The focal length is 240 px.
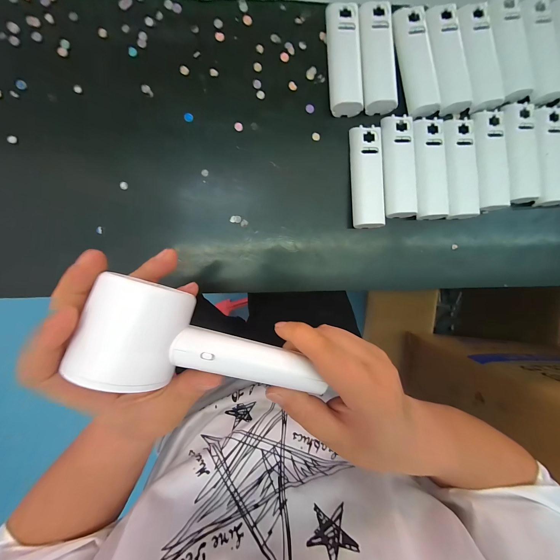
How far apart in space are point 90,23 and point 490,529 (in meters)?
0.586

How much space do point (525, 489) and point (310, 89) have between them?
0.445m

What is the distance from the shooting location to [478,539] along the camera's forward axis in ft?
0.656

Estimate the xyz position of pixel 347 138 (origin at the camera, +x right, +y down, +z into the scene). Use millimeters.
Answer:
(72, -152, 254)

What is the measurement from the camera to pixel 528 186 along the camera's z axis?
0.833 ft

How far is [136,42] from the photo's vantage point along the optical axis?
23.9cm

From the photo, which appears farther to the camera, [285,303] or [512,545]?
[285,303]

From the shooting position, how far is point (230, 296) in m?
1.012

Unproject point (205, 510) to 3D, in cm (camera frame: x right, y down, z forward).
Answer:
(-6.8, 21.0, 21.6)

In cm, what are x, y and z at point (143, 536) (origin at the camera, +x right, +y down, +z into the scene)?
(-11.0, 20.7, 19.2)

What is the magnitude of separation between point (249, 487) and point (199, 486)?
0.158 feet

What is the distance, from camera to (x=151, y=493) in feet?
0.713

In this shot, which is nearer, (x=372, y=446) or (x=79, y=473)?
(x=372, y=446)

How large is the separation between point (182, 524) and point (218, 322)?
294 millimetres

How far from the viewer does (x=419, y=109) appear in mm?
245

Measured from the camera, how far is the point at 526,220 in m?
0.280

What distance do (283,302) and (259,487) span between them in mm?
278

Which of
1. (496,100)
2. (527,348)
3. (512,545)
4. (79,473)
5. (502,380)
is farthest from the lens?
(527,348)

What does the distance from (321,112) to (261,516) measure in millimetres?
397

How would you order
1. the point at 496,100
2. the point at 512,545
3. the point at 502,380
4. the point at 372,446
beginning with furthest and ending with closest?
the point at 502,380 → the point at 496,100 → the point at 512,545 → the point at 372,446

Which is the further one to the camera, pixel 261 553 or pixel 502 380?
pixel 502 380

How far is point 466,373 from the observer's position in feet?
1.379

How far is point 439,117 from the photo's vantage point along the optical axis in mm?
252
